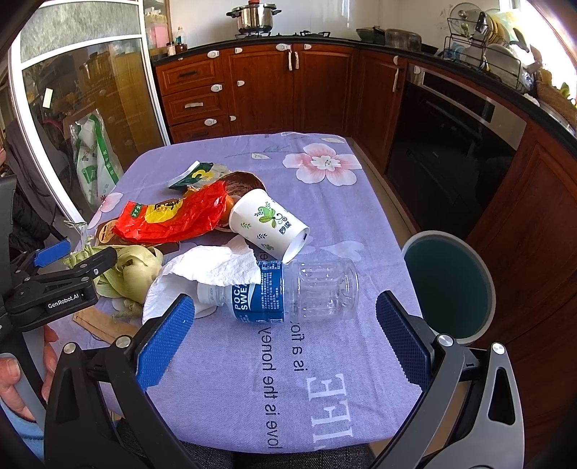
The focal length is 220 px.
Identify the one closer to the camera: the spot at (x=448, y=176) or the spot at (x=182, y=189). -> Going with the spot at (x=182, y=189).
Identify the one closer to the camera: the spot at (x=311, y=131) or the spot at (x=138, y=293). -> Going with the spot at (x=138, y=293).
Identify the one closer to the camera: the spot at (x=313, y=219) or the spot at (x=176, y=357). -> Going with the spot at (x=176, y=357).
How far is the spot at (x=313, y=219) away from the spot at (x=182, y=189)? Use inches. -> Close to 10.0in.
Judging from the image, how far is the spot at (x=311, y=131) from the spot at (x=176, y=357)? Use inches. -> Around 57.2in, point to point.
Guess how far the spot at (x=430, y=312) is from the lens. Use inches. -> Maybe 18.3in.
